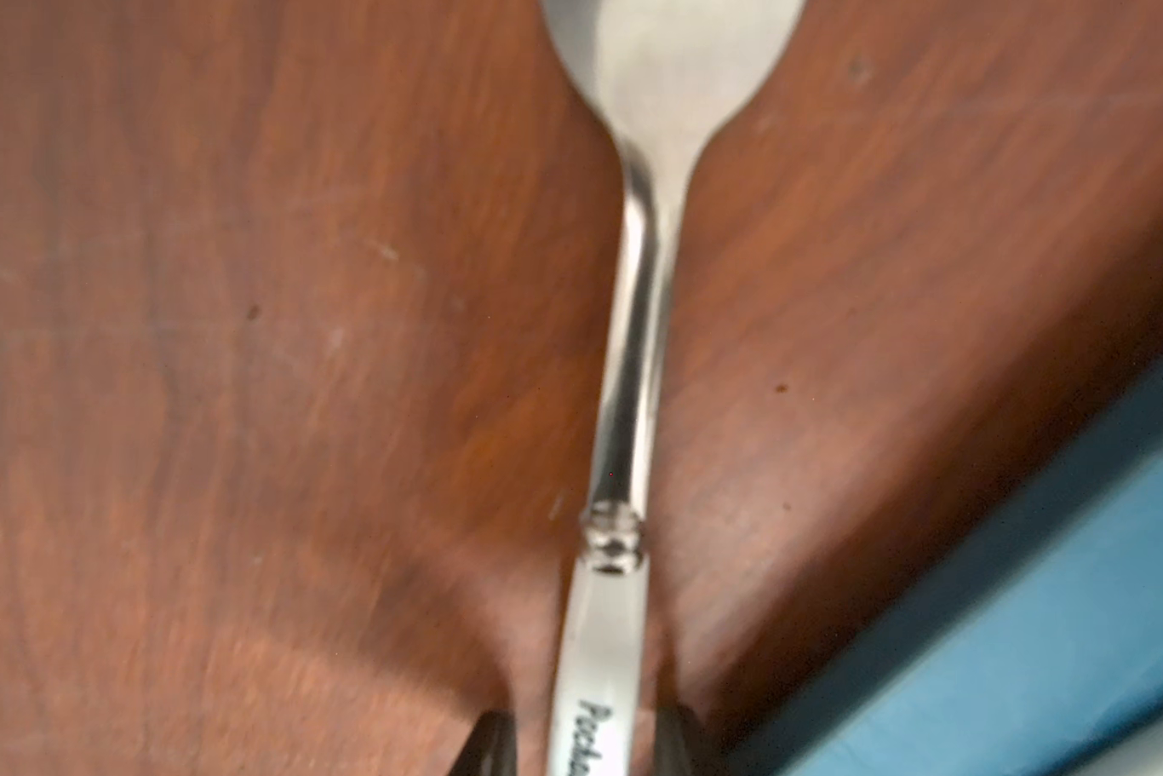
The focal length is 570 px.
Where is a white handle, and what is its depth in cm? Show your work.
Position in the image: (599, 658)
Opposite edges: (552, 721), (631, 731)
Size in the image = sqrt((631 - 552)^2 + (731 - 721)^2) = 80 px
True size: about 1.1 cm
Depth = focal length * true size / size in the image = 570 * 1.1 / 80 = 7.8 cm
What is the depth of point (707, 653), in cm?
8.9
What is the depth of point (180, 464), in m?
0.07
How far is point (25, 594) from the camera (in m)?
0.07
